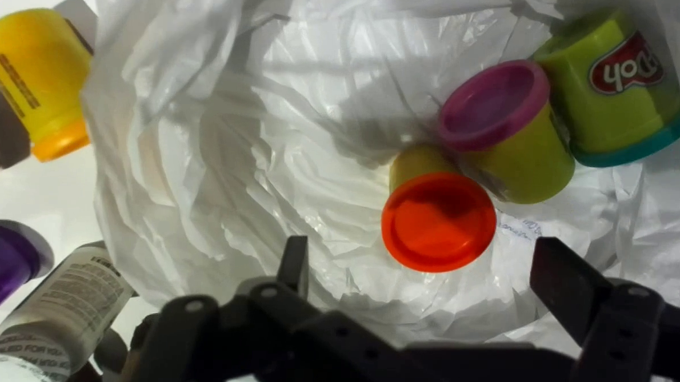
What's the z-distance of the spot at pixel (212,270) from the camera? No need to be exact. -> 0.20m.
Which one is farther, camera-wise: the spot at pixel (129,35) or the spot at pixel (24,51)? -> The spot at pixel (24,51) is the farther one.
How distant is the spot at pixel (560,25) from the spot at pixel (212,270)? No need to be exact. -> Around 0.20m.
